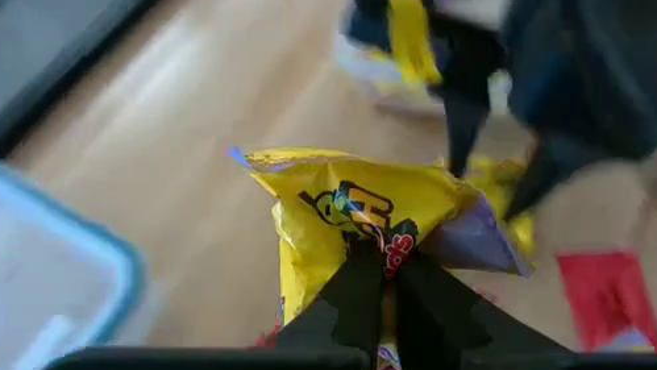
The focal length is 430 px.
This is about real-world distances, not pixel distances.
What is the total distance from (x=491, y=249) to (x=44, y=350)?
1.061ft

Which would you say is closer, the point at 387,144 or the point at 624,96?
the point at 624,96

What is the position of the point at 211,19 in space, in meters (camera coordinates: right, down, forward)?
(-0.117, -0.166, 0.430)

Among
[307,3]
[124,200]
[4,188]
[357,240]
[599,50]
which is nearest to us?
[357,240]

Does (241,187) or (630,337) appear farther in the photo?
(241,187)

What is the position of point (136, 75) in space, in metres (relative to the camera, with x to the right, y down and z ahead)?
(-0.181, -0.103, 0.406)

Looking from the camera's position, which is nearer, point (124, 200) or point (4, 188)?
point (4, 188)

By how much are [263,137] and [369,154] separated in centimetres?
8.9

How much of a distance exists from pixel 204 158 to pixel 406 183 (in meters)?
0.282

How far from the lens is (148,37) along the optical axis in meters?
0.428

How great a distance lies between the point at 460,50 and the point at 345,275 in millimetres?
151

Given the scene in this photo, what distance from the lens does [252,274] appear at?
0.306 meters

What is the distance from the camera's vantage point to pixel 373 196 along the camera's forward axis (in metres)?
0.099

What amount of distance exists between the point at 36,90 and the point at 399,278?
43.5 cm

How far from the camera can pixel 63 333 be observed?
0.302m

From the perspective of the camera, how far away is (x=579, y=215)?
29.6cm

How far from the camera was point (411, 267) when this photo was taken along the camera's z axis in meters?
0.087

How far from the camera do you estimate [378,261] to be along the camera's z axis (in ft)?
0.298

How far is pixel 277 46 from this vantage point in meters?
0.403

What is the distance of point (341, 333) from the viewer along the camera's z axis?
0.061m

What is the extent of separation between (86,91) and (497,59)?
0.371m

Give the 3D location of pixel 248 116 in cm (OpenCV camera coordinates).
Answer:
(-6.9, -5.9, 37.0)

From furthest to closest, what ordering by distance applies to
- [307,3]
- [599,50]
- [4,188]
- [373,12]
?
1. [307,3]
2. [4,188]
3. [373,12]
4. [599,50]
